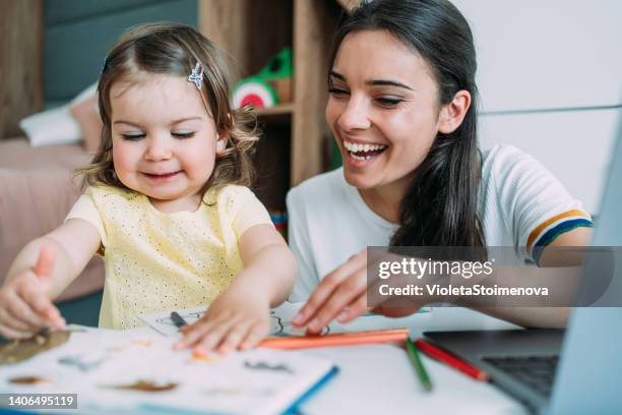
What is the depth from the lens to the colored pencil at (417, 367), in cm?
44.6
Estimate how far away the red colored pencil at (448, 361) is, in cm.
46.5
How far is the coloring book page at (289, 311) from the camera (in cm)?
60.9
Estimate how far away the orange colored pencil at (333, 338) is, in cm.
51.1
